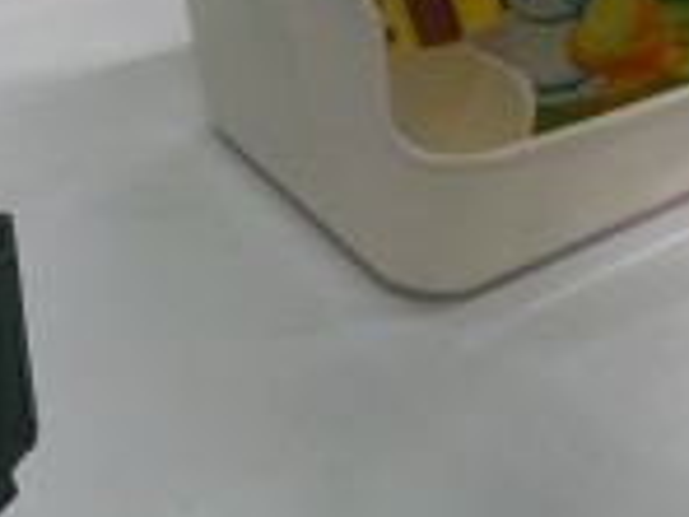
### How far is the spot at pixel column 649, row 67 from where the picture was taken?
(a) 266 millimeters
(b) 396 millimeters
(a)

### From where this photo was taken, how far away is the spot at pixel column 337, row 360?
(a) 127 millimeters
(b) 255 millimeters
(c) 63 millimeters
(b)

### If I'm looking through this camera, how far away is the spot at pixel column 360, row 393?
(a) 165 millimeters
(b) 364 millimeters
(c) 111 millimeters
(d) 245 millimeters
(d)

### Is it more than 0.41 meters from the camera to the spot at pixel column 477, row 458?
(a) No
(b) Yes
(a)

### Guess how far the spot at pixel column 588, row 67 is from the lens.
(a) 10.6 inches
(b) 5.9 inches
(a)

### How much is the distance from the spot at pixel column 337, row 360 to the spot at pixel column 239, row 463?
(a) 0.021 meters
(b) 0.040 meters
(b)

